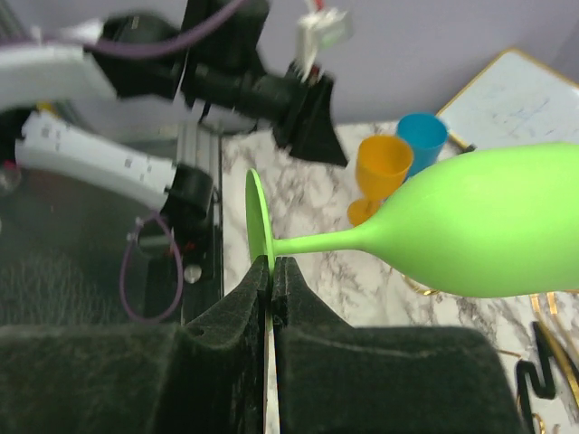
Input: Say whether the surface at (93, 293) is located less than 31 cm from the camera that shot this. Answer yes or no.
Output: No
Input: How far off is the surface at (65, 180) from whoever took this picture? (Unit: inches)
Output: 28.4 in, roughly.
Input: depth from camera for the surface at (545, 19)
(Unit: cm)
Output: 69.7 cm.
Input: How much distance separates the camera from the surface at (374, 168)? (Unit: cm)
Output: Estimated at 60.0 cm.
